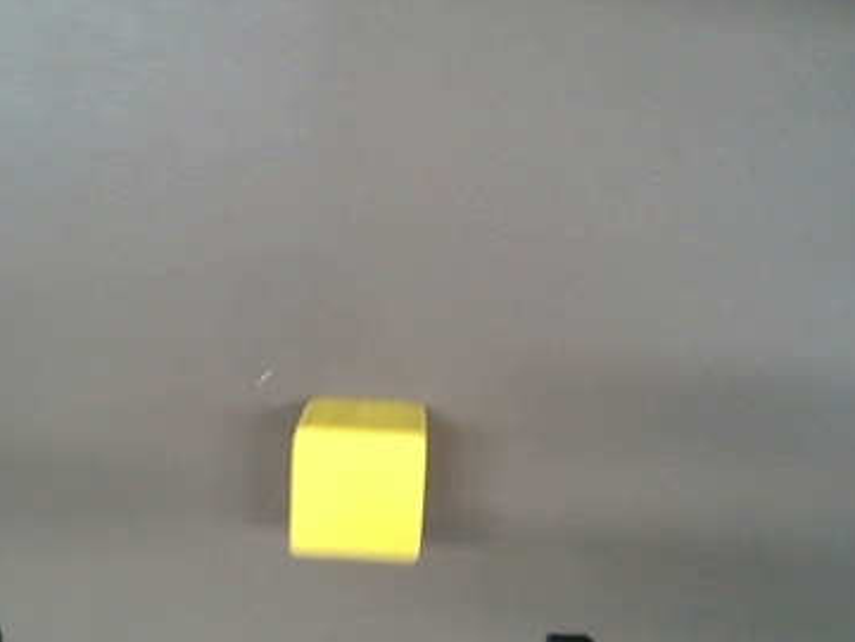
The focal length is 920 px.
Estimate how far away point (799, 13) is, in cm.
34.6
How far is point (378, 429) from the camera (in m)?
0.346
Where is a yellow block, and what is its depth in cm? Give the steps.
Pixel: (362, 450)
Edges: (294, 476), (424, 483)
Span in the image = sqrt((424 - 294)**2 + (483 - 476)**2) = 130 px
Real span ~ 4.8 cm
Distance from the camera = focal length * real span / span in the image = 920 * 4.8 / 130 = 34.0 cm
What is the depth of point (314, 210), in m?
0.375
